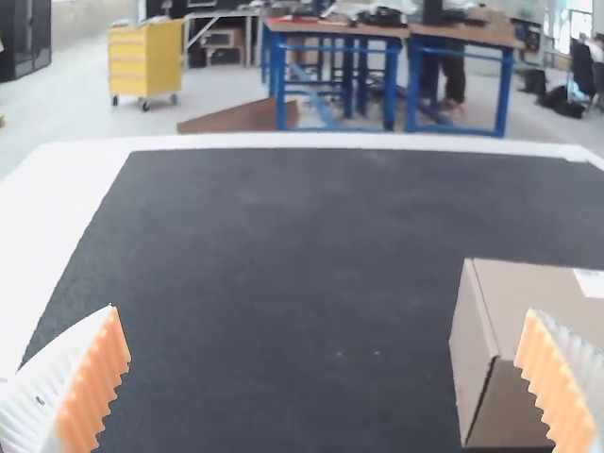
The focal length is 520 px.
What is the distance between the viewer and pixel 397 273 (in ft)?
1.838

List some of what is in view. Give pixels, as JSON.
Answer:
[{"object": "box", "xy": [510, 368]}]

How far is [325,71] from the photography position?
4.866 metres

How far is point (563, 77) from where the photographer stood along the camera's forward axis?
627.5 cm

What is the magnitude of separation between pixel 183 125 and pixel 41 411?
2.710m

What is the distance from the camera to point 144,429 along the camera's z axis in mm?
330

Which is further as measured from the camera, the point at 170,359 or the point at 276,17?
the point at 276,17

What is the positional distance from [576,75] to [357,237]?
6.014m

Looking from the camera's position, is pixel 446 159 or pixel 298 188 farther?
pixel 446 159

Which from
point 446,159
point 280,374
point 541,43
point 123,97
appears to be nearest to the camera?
point 280,374

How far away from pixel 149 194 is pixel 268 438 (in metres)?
0.486

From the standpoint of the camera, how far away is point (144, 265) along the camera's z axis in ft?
1.773

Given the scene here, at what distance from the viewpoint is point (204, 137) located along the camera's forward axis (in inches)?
39.38

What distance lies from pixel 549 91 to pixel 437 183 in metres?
5.818

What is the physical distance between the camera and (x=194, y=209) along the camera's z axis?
0.681 m

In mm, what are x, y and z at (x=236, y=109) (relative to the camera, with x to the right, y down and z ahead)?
(-506, -719, 2851)

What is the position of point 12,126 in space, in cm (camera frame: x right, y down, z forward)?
(-286.9, -99.9, 383.7)

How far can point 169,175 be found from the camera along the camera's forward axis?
0.800 metres
